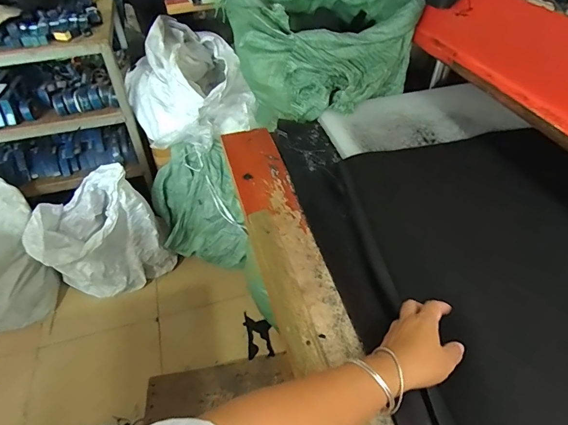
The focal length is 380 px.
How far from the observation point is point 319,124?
926mm

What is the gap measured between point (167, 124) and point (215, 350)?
968 millimetres

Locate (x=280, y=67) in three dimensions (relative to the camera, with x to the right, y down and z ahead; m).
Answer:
(-0.010, -0.360, 0.929)

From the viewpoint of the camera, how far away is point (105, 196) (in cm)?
157.5

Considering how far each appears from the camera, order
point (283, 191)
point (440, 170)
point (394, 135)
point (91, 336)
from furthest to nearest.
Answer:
1. point (91, 336)
2. point (394, 135)
3. point (283, 191)
4. point (440, 170)

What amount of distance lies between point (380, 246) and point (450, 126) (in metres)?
0.364

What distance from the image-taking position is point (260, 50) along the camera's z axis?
3.032ft

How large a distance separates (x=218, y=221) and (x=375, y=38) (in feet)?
3.188

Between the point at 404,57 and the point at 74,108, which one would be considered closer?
the point at 404,57

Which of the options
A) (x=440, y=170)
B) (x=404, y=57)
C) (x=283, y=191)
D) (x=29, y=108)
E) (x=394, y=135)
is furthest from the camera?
(x=29, y=108)

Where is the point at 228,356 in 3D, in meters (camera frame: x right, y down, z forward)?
(-0.229, 0.594, 1.574)

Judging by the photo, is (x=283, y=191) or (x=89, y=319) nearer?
(x=283, y=191)

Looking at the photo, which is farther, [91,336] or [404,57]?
[91,336]

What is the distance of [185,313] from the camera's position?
168.0 cm

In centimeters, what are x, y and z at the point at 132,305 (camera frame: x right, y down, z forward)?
(-68.2, 41.7, 170.2)

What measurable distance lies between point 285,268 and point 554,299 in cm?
40.3

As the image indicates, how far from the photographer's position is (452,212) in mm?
655

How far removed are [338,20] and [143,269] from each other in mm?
1342

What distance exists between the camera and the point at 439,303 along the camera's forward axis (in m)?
0.490

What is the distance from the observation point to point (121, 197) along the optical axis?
4.749 ft

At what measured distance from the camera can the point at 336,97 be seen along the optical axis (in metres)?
0.894

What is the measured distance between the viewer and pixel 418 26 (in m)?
0.891

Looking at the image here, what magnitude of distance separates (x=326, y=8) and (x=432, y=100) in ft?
1.215
